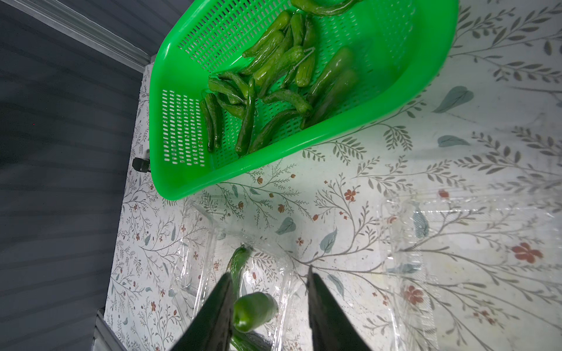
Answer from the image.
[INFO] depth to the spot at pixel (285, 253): 27 cm.
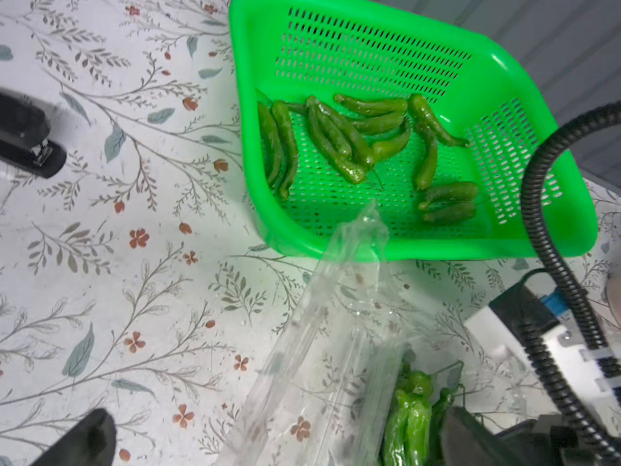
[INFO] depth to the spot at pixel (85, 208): 26 cm.
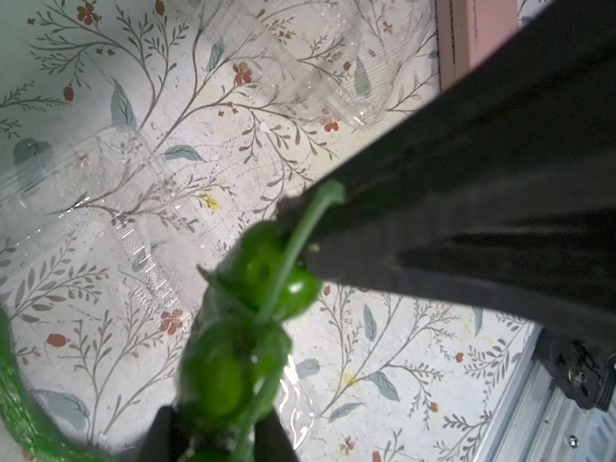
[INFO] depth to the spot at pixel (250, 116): 26 cm.
